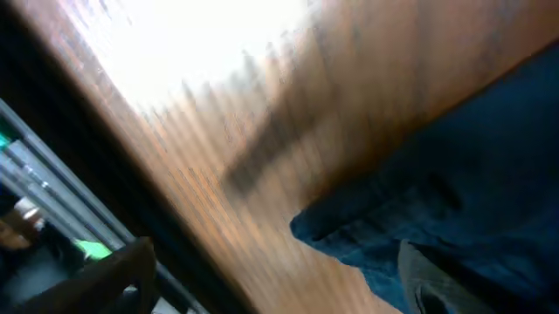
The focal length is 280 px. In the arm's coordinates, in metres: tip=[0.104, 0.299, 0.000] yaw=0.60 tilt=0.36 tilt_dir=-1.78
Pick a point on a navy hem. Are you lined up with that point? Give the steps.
Navy hem: at (342, 228)
Going straight down, the gripper lands at: (288, 220)
Gap right in the image: about 0.020 m
Gap up in the image: about 0.007 m, after correcting for the viewing angle (in raw pixels, the point is below the landing spot)
Image right, in the arm's axes = (cos(yaw), sin(yaw)) = (cos(0.60), sin(0.60)) = (0.825, 0.565)
Image up, in the arm's axes = (-sin(yaw), cos(yaw)) = (-0.565, 0.825)
Move = gap right * image right + gap up * image up = 0.020 * (0.825, 0.565) + 0.007 * (-0.565, 0.825) = (0.013, 0.017) m
Target = tip + move = (0.104, 0.299) + (0.013, 0.017) = (0.117, 0.316) m
Distance to move = sqrt(0.013^2 + 0.017^2) = 0.021 m
Lined up (within 0.02 m)? 0.021 >= 0.02, so no
